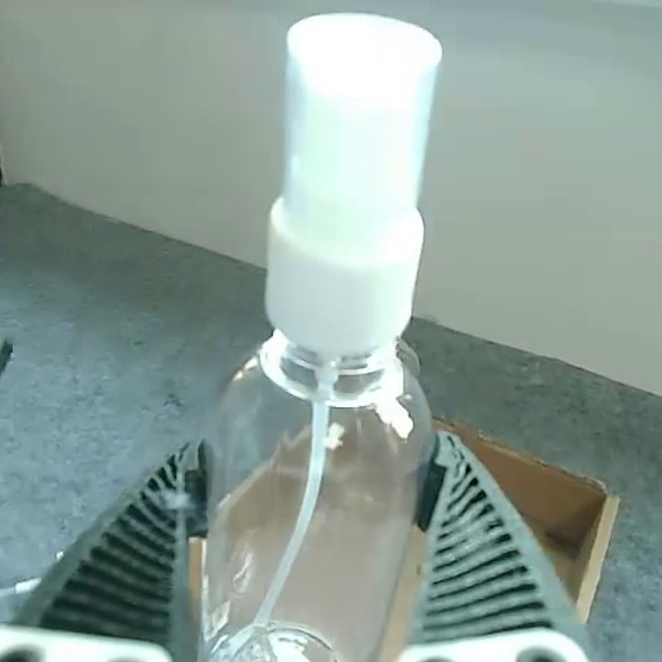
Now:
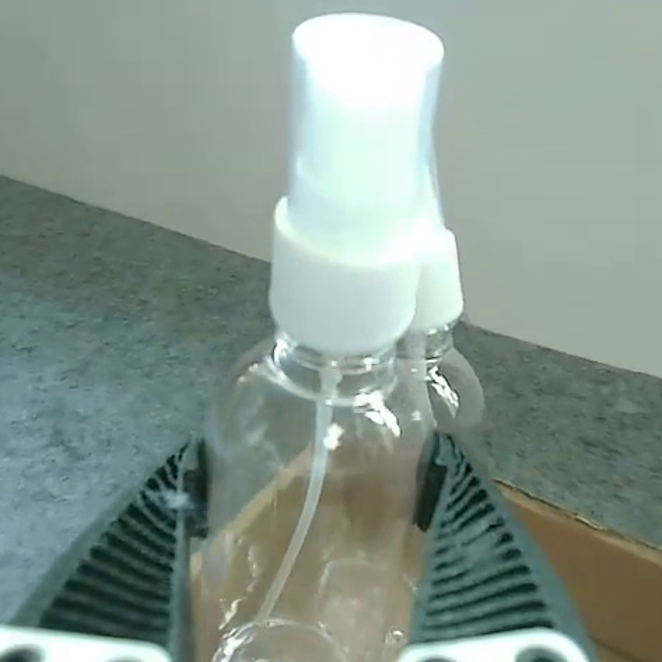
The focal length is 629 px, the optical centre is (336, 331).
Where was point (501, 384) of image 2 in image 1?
[455, 366]
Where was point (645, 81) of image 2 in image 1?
[544, 169]
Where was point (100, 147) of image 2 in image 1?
[166, 191]
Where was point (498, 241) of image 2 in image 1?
[456, 267]
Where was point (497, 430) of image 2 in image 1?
[449, 395]
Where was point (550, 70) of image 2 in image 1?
[485, 158]
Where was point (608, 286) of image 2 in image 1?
[528, 299]
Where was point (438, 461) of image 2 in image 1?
on the gripper
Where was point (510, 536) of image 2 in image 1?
on the gripper
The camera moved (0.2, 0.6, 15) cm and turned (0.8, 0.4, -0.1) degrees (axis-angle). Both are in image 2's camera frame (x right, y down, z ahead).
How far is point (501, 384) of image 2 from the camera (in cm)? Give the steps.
In image 1: (455, 366)
Lens distortion: small
Without the rotation = (455, 366) rotated by (-0.8, -0.4, 0.1) degrees = (450, 375)
Disparity in x = 450 − 501 = -51 px
Pixels from centre = 450 − 336 = 114 px
Depth = (focal length × move right − pixels from centre × move ahead) ÷ disparity = (629 × 0.2 − 114 × 15) ÷ (-51) = (125.8 − 1710) ÷ (-51) = -1584.2 ÷ (-51) = 31.1 cm
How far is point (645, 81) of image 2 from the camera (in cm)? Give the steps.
In image 1: (544, 169)
Lens distortion: small
Without the rotation = (544, 169) rotated by (-0.8, -0.4, 0.1) degrees = (539, 179)
Disparity in x = 539 − 645 = -106 px
Pixels from centre = 539 − 336 = 203 px
Depth = (focal length × move right − pixels from centre × move ahead) ÷ disparity = (629 × 0.2 − 203 × 15) ÷ (-106) = (125.8 − 3045) ÷ (-106) = -2919.2 ÷ (-106) = 27.5 cm
